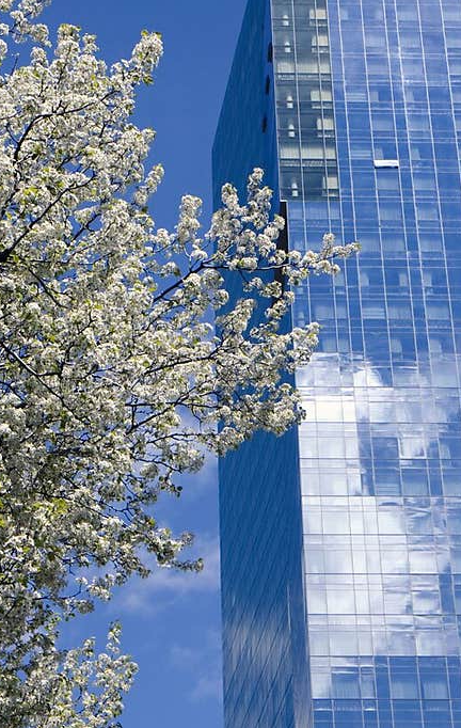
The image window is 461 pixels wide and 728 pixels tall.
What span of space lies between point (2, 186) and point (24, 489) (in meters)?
3.52

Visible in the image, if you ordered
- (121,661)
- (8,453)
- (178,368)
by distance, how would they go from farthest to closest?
(121,661) → (178,368) → (8,453)

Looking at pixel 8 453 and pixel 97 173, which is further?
pixel 97 173

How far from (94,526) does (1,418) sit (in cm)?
182

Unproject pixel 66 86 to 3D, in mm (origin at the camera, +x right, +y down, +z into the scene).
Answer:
(-2102, -3554, 19270)

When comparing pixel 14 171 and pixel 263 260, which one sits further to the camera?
pixel 263 260

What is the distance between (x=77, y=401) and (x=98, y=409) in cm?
31

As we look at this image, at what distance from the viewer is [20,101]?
18.6 meters

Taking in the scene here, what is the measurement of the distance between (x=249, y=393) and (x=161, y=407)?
229 centimetres

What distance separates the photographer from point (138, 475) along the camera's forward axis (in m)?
18.4

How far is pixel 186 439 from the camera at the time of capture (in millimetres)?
18642

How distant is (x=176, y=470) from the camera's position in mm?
18642

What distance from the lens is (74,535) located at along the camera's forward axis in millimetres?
15714

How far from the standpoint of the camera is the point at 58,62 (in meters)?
19.4

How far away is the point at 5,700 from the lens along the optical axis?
15794 millimetres

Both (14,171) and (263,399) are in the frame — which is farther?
(263,399)

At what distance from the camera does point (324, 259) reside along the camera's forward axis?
2284cm

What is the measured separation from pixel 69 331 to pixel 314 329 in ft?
18.3

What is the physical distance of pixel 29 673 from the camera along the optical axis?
1751 centimetres

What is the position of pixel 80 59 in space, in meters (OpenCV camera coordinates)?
(-1.94, -3.95, 19.47)

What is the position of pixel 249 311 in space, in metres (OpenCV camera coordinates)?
(0.25, -0.72, 20.47)

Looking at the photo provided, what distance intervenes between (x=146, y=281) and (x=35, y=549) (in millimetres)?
5274

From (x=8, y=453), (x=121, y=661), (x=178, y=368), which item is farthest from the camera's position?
(x=121, y=661)
